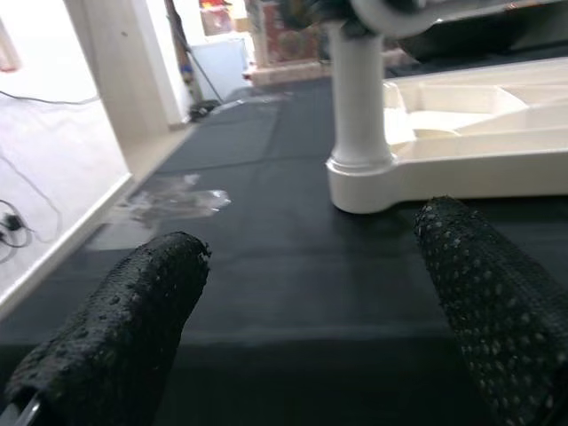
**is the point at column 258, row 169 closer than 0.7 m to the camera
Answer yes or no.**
Yes.

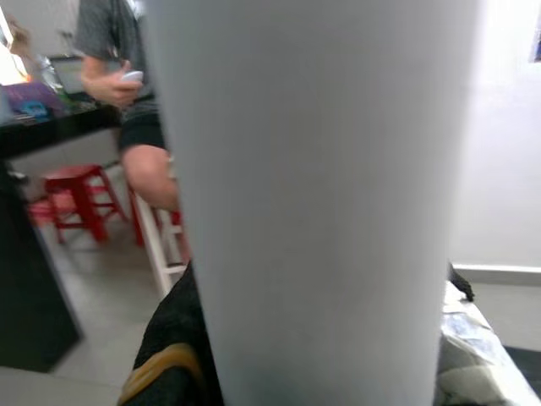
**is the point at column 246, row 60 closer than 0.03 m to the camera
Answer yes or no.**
No.

